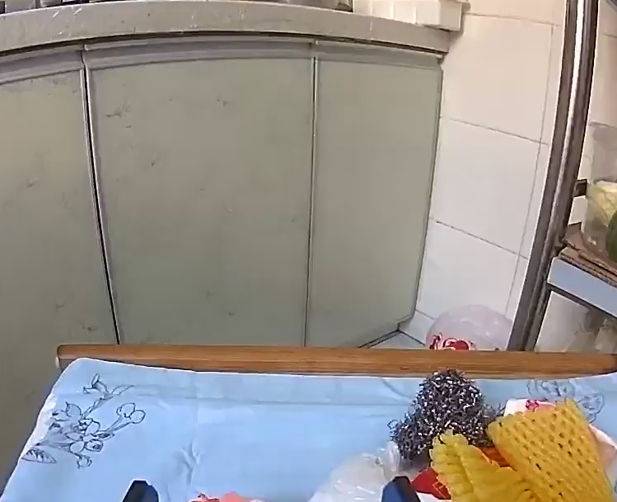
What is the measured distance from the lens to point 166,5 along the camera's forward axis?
2.077ft

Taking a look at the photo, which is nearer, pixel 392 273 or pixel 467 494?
pixel 467 494

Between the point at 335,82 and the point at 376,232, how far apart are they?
356mm

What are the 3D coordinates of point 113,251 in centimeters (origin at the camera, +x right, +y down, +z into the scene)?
(-28.5, -0.8, 71.3)

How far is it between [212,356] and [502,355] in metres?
0.236

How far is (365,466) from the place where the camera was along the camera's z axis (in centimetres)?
22.5

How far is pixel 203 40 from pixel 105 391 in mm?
559

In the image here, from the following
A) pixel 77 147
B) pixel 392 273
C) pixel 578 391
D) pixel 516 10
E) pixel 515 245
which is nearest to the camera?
pixel 578 391

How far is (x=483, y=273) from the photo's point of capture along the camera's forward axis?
1.139 metres

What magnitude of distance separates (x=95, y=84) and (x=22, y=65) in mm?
105

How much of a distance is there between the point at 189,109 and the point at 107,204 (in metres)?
0.185

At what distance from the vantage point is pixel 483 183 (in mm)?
1090

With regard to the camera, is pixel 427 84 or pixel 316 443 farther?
pixel 427 84

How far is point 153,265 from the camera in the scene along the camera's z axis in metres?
0.766

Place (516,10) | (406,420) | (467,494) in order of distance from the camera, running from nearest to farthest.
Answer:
(467,494) → (406,420) → (516,10)

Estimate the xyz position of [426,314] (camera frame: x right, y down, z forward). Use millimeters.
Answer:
(307, 158, 1295)

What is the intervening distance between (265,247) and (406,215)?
0.399 meters

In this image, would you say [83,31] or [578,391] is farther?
[83,31]

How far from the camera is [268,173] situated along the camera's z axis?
0.864 meters

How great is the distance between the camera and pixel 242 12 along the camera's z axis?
715 mm

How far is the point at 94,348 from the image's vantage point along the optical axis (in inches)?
14.66

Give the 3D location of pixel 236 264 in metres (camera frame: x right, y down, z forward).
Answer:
(-0.125, 0.022, 0.876)

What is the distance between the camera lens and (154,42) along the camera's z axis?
2.148 ft
